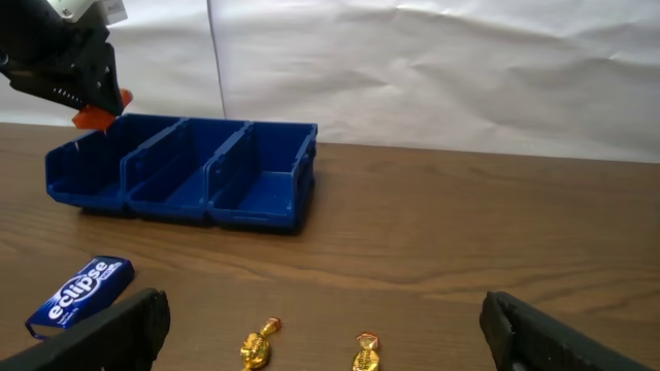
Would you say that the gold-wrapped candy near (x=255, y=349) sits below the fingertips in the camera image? Yes.
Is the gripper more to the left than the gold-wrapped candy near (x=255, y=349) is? no
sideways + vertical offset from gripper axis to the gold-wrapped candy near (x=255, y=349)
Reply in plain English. The in-plane displacement from the gripper axis to the gold-wrapped candy near (x=255, y=349) amounts to 5.8 centimeters to the left and 15.6 centimeters down.
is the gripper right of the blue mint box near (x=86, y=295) yes
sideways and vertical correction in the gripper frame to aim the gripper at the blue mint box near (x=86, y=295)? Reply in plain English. Aligning the claw with the blue mint box near (x=86, y=295) in the end effector's frame takes 20.7 centimeters to the left and 13.9 centimeters down.
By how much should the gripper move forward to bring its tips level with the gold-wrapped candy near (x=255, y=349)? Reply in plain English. The forward distance from the fingertips along the tool axis to the gold-wrapped candy near (x=255, y=349) is 9.3 centimeters.
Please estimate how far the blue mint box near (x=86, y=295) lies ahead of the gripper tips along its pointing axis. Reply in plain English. To be level with the blue mint box near (x=86, y=295), the gripper must still advance 12.9 centimeters.
